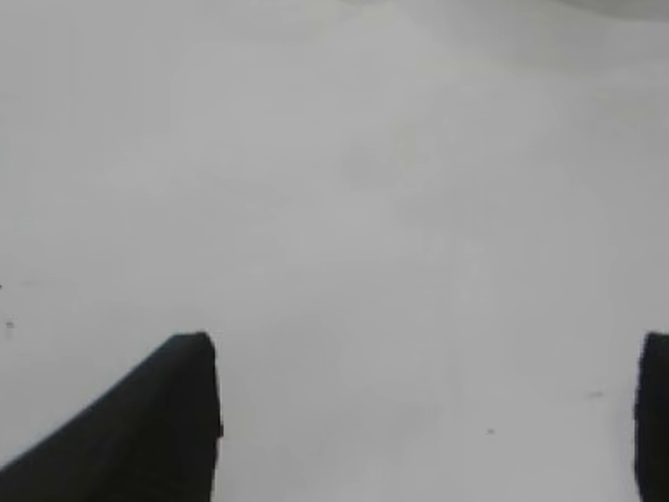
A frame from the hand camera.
Q1. Give me the range from the camera to the surface at (544, 420).
A: 4 inches
B: 7 inches
C: 13 inches
A1. C: 13 inches

Q2. I'm wondering how far the surface at (377, 461) is from the surface at (61, 243).
A: 13 inches
B: 2 inches
C: 3 inches
D: 7 inches
A2. D: 7 inches

Q3. Estimate, in the real 3D scene, the distance from the surface at (167, 162) to the surface at (544, 420).
A: 15 inches
B: 8 inches
C: 55 inches
D: 29 inches
A3. B: 8 inches

Q4. From this vantage point, how far off is the surface at (570, 299)?
A: 25 inches
B: 8 inches
C: 14 inches
A4. C: 14 inches

